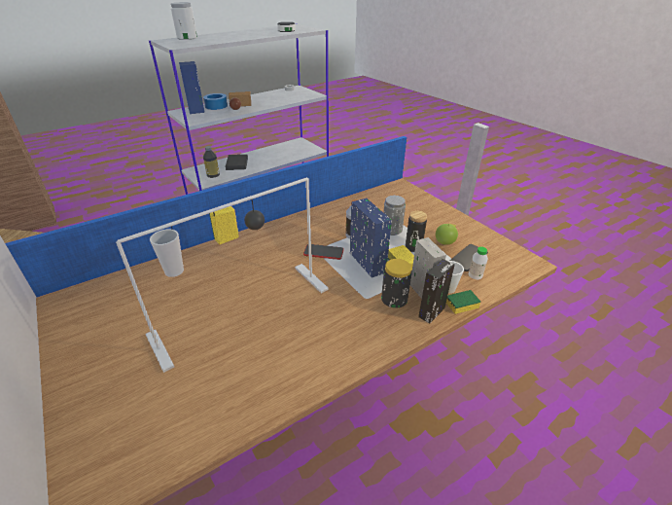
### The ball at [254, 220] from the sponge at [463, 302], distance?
0.69 m

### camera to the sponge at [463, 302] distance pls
1.27 m

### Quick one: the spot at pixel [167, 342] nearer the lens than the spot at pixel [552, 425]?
yes

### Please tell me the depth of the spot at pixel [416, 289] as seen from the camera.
1.34 m

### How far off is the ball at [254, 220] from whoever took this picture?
1.09 m

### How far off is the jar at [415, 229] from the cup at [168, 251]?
0.86 m

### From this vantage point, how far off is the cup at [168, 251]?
0.95 m

